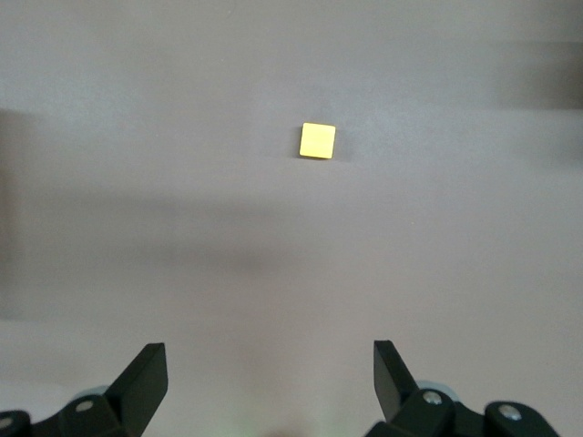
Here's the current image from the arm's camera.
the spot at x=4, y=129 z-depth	60.7 centimeters.
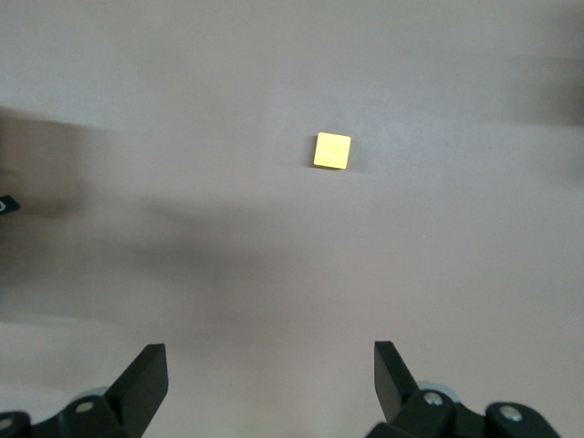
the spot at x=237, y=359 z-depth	65.0 centimeters.
